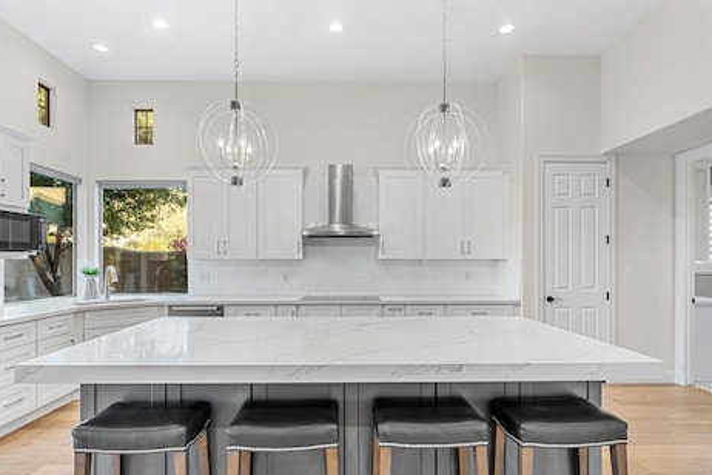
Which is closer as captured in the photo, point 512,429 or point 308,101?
point 512,429

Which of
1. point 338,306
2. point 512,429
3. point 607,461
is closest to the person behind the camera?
point 512,429

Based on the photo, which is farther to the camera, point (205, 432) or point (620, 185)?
point (620, 185)

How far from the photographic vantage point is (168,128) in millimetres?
5907

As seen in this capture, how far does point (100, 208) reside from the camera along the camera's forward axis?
19.6 feet

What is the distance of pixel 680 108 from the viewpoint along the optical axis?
413 centimetres

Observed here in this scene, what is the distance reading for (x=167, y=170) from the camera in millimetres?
5900

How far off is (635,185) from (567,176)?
0.69 metres

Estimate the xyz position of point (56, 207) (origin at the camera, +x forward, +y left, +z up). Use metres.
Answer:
(5.43, 2.98, 0.29)

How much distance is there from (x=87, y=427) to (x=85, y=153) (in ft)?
15.2

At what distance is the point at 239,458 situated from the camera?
2.00 meters

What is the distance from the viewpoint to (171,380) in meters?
1.90

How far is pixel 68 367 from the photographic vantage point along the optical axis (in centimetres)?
187

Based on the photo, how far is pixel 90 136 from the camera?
5890mm

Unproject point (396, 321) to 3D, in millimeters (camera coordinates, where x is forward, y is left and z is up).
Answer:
(3141, -236, -487)

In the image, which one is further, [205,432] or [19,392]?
[19,392]

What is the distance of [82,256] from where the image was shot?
5765 mm

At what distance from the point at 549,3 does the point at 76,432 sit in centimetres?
417

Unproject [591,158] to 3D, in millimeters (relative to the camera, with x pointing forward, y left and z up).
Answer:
(5300, -2265, 760)

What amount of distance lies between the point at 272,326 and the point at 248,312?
7.74 feet

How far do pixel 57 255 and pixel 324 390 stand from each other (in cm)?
424

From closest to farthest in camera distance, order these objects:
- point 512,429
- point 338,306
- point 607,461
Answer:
point 512,429, point 607,461, point 338,306

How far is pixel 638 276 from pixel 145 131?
17.3 feet
